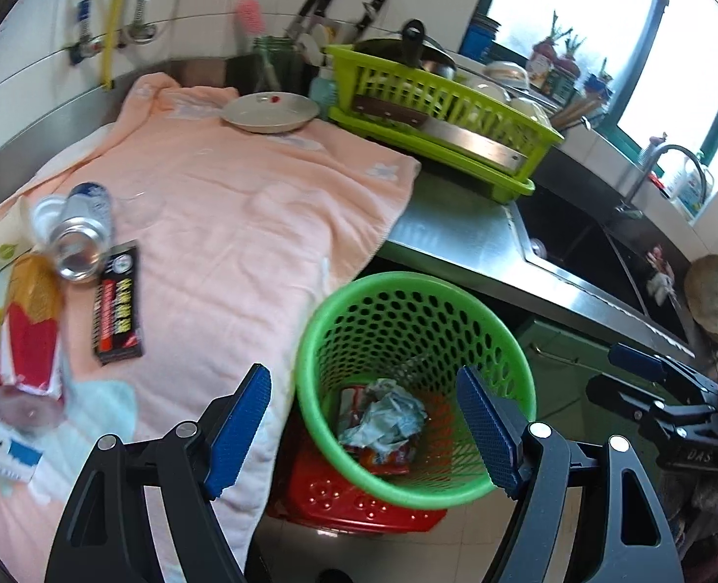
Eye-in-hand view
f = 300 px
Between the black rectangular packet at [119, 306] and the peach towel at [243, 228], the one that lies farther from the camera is the peach towel.
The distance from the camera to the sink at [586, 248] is 0.71m.
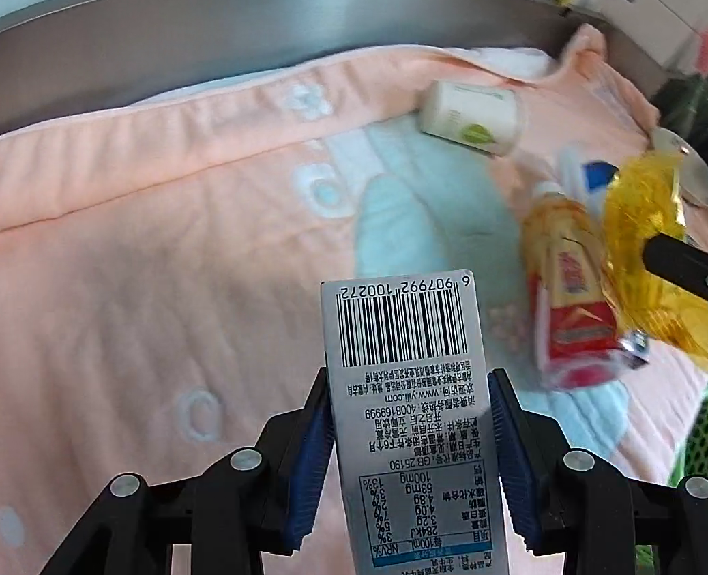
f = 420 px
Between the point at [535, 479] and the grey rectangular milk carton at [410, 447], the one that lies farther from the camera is the grey rectangular milk carton at [410, 447].
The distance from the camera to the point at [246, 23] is 0.28m.
